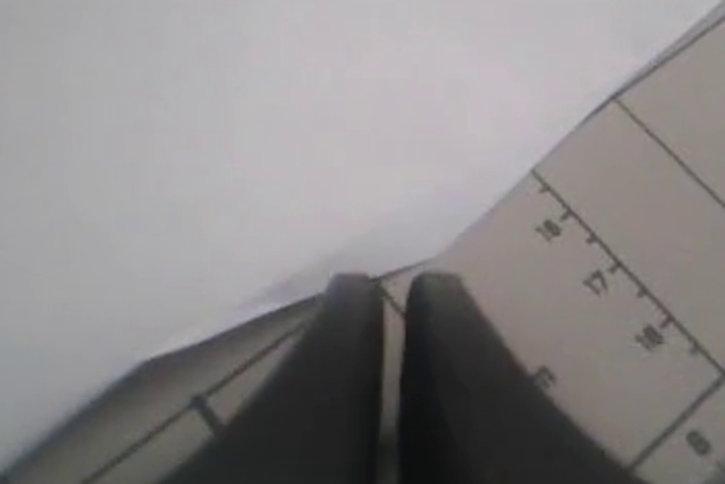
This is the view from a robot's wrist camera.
Query: How do I reposition the tool tip sideways and up or down so it's aimed at the grey gridded cutter board at x=693, y=264 in millimeters?
Result: right by 43 mm, then up by 0 mm
Query: How do I reposition the tool tip sideways and up or down so it's aimed at the paper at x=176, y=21 in millimeters?
Result: left by 33 mm, then up by 31 mm
